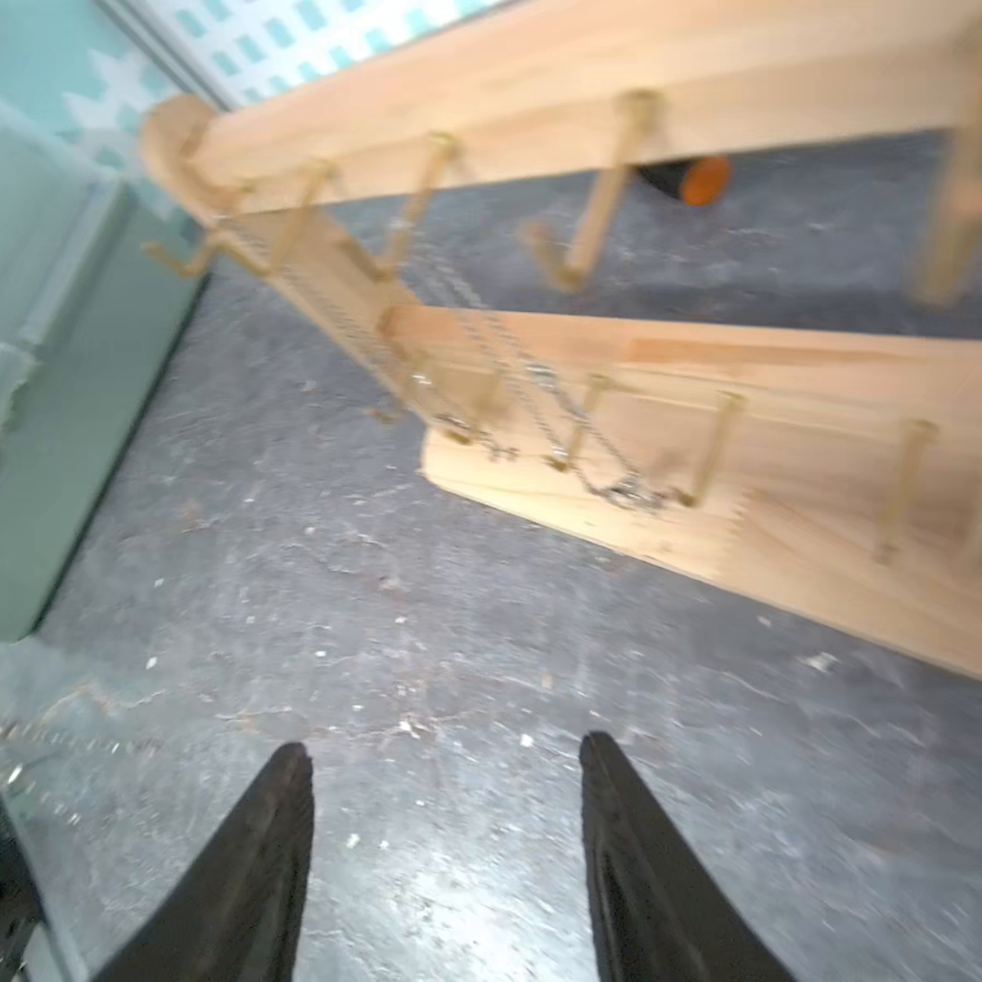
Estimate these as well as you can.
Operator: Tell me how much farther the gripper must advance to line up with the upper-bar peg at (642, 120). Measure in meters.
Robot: 0.04 m
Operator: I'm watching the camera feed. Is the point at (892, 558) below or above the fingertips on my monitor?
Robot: above
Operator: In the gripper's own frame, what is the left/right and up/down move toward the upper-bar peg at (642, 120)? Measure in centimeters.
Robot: right 3 cm and up 10 cm
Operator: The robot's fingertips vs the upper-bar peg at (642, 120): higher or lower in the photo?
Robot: lower
